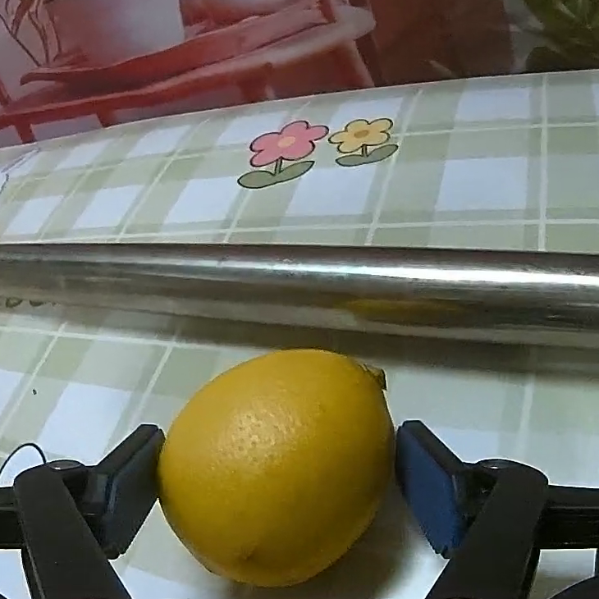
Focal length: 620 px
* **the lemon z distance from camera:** 0.12 meters
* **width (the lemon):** 0.05 meters
